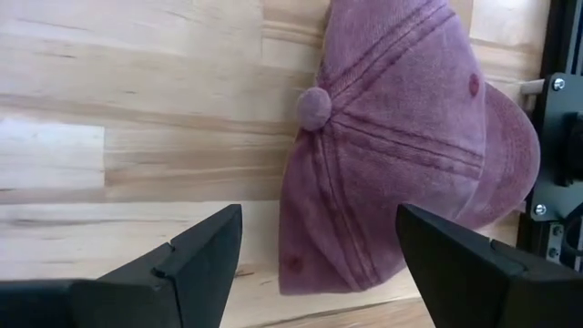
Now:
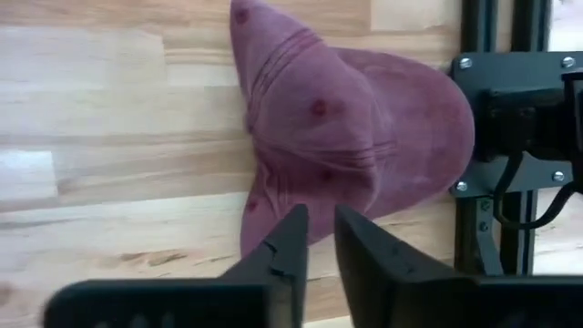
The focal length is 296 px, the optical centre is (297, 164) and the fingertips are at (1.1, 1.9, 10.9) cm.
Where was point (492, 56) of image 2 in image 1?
[580, 81]
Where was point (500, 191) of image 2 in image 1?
[573, 218]
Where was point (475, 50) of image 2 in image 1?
[564, 72]
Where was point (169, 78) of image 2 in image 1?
[261, 55]
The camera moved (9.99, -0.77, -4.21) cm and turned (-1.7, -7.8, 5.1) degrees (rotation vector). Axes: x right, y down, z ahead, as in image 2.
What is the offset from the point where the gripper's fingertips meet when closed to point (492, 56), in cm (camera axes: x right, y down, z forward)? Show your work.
Same point in image 1: (580, 81)
Lens distortion: small
With the camera's turn undone = (580, 81) rotated by (1.7, 7.8, -5.1) degrees = (662, 26)
Parallax in x = 662 − 492 = 170 px
Pixels from centre = 662 − 297 = 365 px
Depth = (focal length × move right − pixels from centre × move ahead) / parallax = (296 × 9.99 − 365 × (-4.21)) / 170 = (2957.04 − (-1536.65)) / 170 = 4493.69 / 170 = 26.4 cm
Right of the camera ≈ 17.6 cm
Down from the camera ≈ -9.7 cm
From the fingertips = (right, down, depth) − fingertips = (17.6, -9.7, 26.4) − (1.1, 1.9, 10.9) = (16.5, -11.6, 15.5) cm
Would closing now pinch that exact spot? no
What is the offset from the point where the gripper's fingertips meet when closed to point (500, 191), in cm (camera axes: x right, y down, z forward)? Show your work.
Same point in image 1: (573, 218)
Lens distortion: small
With the camera's turn undone = (573, 218) rotated by (1.7, 7.8, -5.1) degrees = (663, 186)
Parallax in x = 663 − 500 = 163 px
Pixels from centre = 663 − 297 = 366 px
Depth = (focal length × move right − pixels from centre × move ahead) / parallax = (296 × 9.99 − 366 × (-4.21)) / 163 = (2957.04 − (-1540.86)) / 163 = 4497.9 / 163 = 27.6 cm
Right of the camera ≈ 19.2 cm
Down from the camera ≈ 2.6 cm
From the fingertips = (right, down, depth) − fingertips = (19.2, 2.6, 27.6) − (1.1, 1.9, 10.9) = (18.1, 0.7, 16.7) cm
Would closing now pinch that exact spot? no
